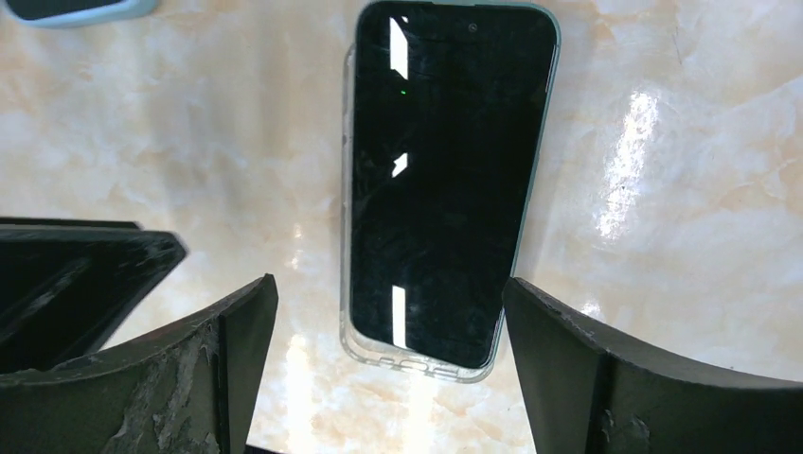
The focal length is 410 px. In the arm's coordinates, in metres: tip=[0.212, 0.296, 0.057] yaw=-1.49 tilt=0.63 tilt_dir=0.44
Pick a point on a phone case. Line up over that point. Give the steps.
Phone case: pixel (372, 352)
Where the gripper would land: (409, 258)
Error right in the picture ≈ -0.022 m
Error up in the picture ≈ -0.060 m
Picture right, in the arm's axes = (cos(yaw), sin(yaw)) = (cos(-1.49), sin(-1.49)) = (0.081, -0.997)
Picture up, in the arm's axes = (-sin(yaw), cos(yaw)) = (0.997, 0.081)
Move = error right × picture right + error up × picture up = -0.022 × (0.081, -0.997) + (-0.060) × (0.997, 0.081) = (-0.062, 0.017) m
New position = tip + move = (0.212, 0.296) + (-0.062, 0.017) = (0.150, 0.313) m
Distance to move = √((-0.062)² + 0.017²) = 0.064 m
Lined up before moving (within 0.02 m)? 0.064 ≥ 0.02, so no
